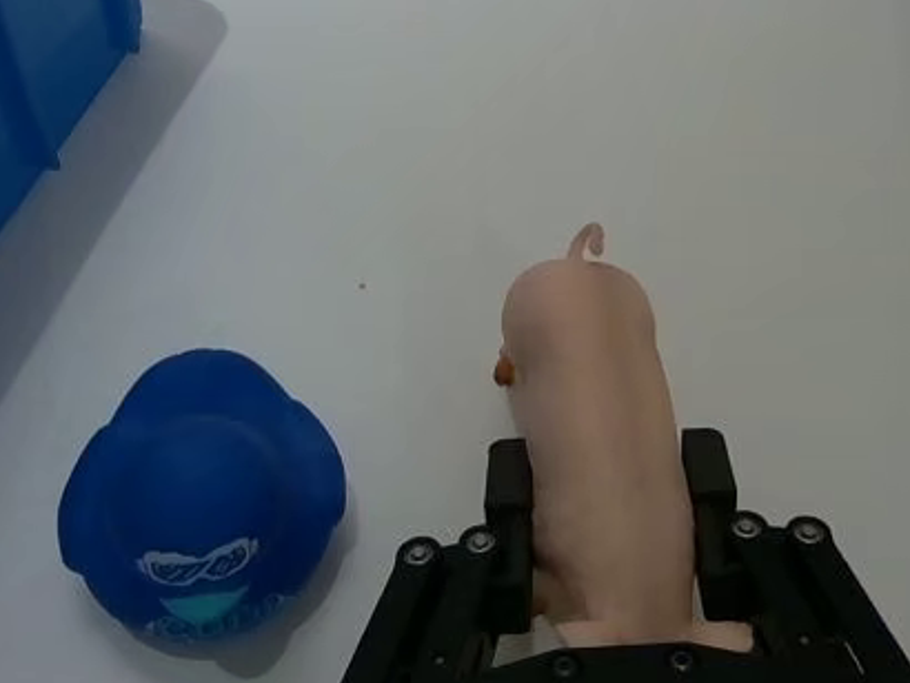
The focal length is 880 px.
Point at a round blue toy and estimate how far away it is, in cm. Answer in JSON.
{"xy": [203, 502], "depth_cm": 13.2}
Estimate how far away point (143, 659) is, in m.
0.153
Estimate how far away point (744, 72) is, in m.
0.311
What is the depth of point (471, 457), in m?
0.193
